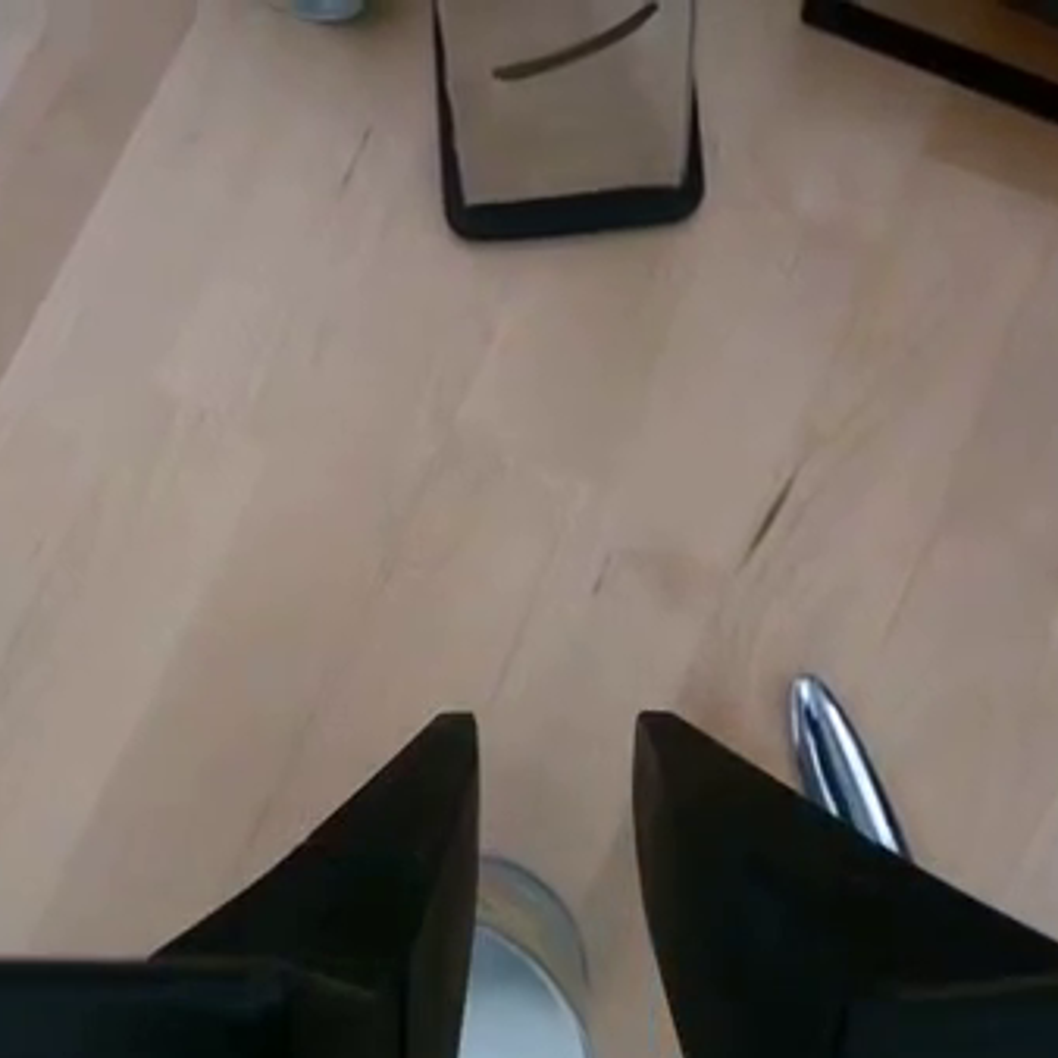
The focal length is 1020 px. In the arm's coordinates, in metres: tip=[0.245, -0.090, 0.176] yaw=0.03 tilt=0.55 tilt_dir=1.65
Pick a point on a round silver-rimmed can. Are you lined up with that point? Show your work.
Round silver-rimmed can: at (511, 987)
Where the gripper would land: (514, 769)
Offset right in the picture ≈ -0.001 m
Offset up in the picture ≈ -0.050 m
Picture right, in the arm's axes = (cos(yaw), sin(yaw)) = (cos(0.03), sin(0.03)) = (1.000, 0.030)
Picture up, in the arm's axes = (-sin(yaw), cos(yaw)) = (-0.030, 1.000)
Move = offset right × picture right + offset up × picture up = -0.001 × (1.000, 0.030) + (-0.050) × (-0.030, 1.000) = (0.001, -0.050) m
Target = tip + move = (0.245, -0.090) + (0.001, -0.050) = (0.246, -0.140) m
Distance to move = √(0.001² + (-0.050)²) = 0.050 m
Lined up (within 0.02 m)? 0.050 ≥ 0.02, so no
